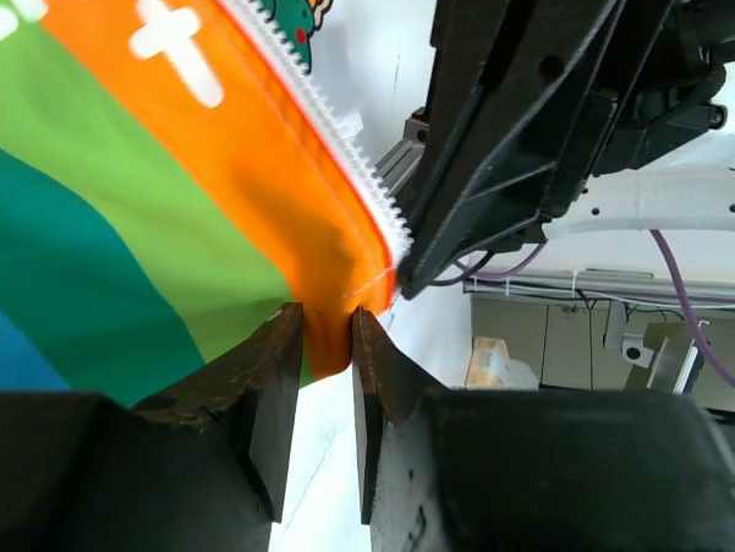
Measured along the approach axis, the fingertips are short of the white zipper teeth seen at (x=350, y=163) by 2 centimetres.
